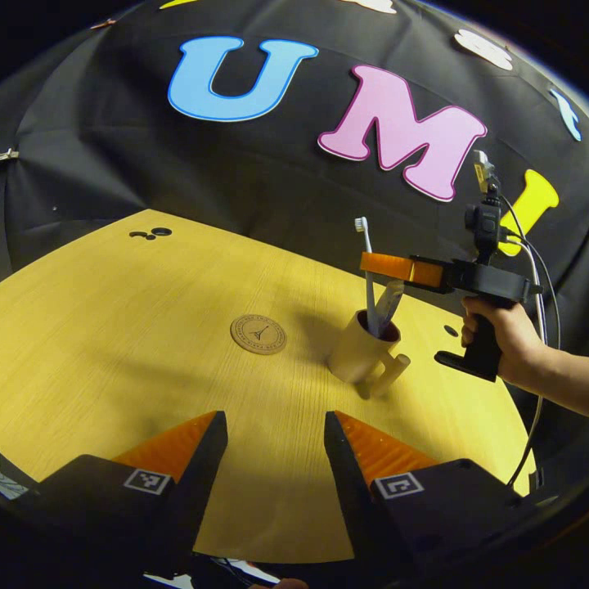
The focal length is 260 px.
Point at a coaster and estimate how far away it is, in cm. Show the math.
Position in the image: (258, 334)
Edge pixels: (230, 329), (286, 340)
Size in pixels = sqrt((286 - 230)^2 + (340 - 329)^2) = 57 px
Actual size ≈ 9.0 cm
Depth = focal length * actual size / size in pixels = 260 * 9.0 / 57 = 41.1 cm
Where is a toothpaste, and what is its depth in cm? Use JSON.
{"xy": [388, 296], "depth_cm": 31.6}
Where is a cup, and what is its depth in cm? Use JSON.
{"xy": [358, 353], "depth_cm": 34.1}
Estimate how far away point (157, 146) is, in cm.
49.5
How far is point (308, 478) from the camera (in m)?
0.22
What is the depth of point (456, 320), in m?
0.70
